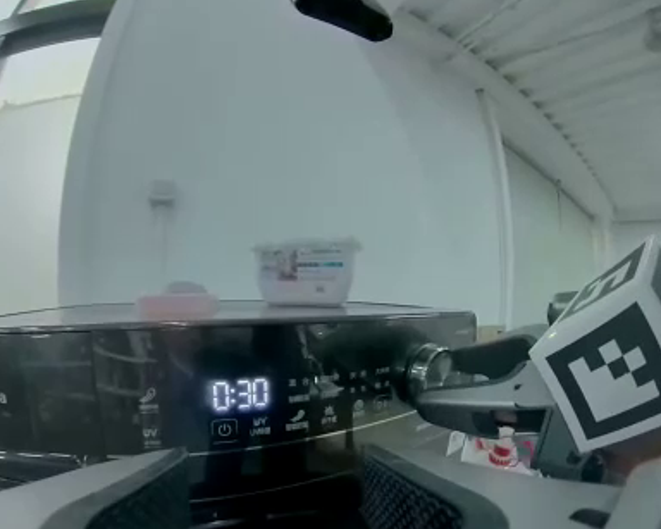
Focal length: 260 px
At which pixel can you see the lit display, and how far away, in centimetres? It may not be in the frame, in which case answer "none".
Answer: column 240, row 392, 15.2 centimeters
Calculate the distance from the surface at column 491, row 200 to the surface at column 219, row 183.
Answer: About 168.8 centimeters.
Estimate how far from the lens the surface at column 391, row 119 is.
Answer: About 134.6 centimeters.
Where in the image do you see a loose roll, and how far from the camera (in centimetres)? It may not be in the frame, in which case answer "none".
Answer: none
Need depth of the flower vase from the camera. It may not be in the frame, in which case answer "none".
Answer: none
